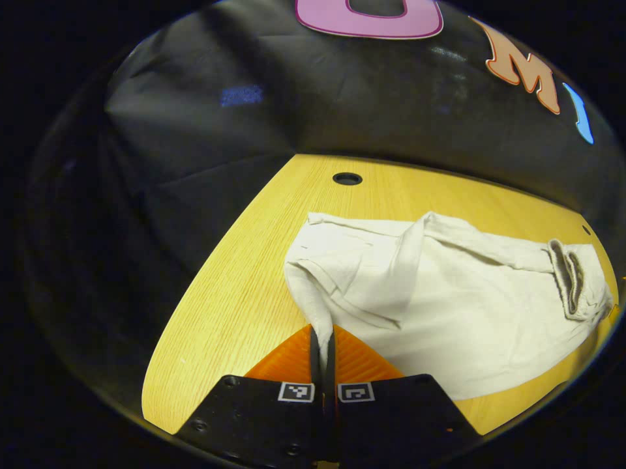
Prompt: I need to know if the spot at (310, 157) is closer than 23 cm to the camera.
1) No 2) Yes
Response: 1

Prompt: Compare the depth of the spot at (192, 170) and the spot at (385, 87); which is closer to the camera?
1) the spot at (192, 170) 2) the spot at (385, 87)
Response: 2

Prompt: What's the z-distance of the spot at (355, 155) from the camera?
1) 73.5 cm 2) 45.2 cm
Response: 2

Prompt: how far away is the spot at (443, 99) from the camera in this shot
1) 13.2 cm 2) 6.3 cm 3) 27.5 cm 4) 57.2 cm
Response: 3

Prompt: Of the spot at (342, 363) and the spot at (169, 126), which sits deeper in the scene?
1) the spot at (342, 363) 2) the spot at (169, 126)
Response: 2

